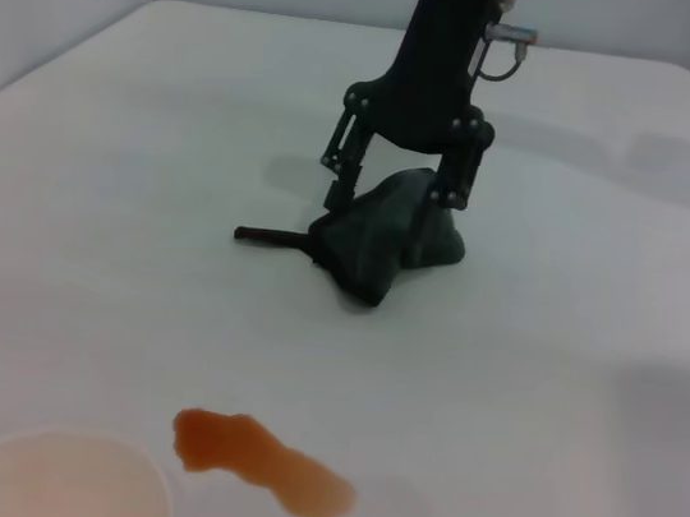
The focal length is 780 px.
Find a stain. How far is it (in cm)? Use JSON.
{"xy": [211, 441], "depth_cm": 35.4}
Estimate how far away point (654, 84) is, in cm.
75.9
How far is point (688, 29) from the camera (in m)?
0.786
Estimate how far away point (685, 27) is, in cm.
78.5
